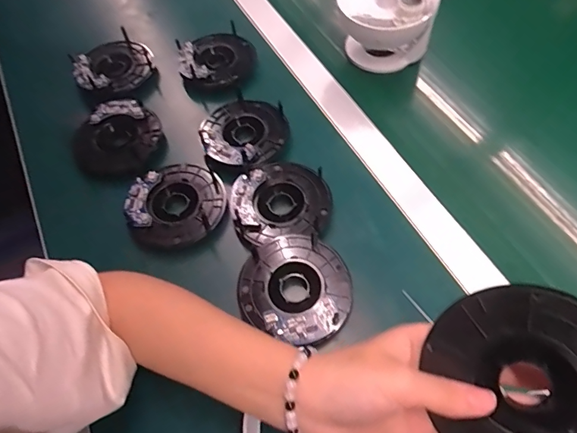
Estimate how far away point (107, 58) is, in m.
0.539
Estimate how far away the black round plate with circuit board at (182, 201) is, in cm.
43.8
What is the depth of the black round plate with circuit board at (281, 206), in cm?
43.7
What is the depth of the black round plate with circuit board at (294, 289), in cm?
39.1
